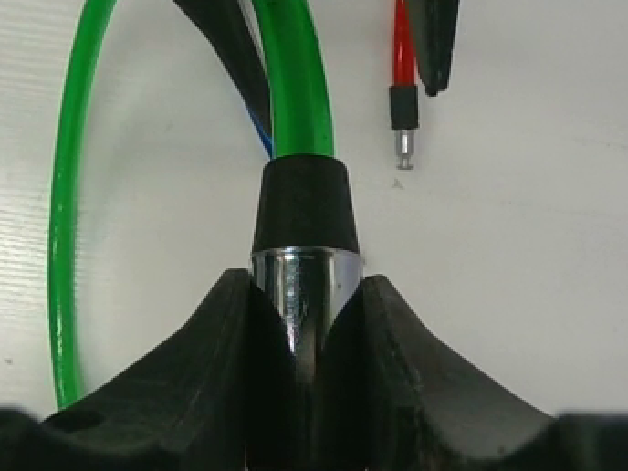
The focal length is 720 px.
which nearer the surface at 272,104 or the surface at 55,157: surface at 272,104
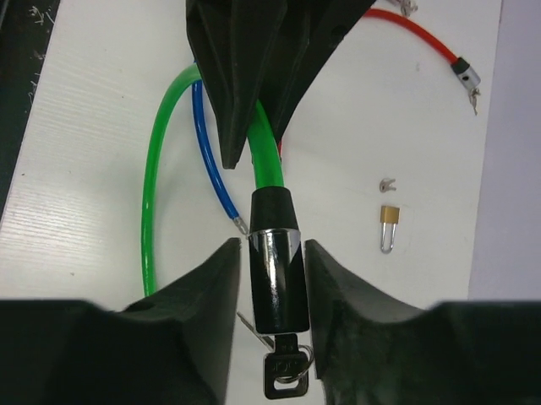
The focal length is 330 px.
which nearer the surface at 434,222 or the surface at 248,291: surface at 248,291
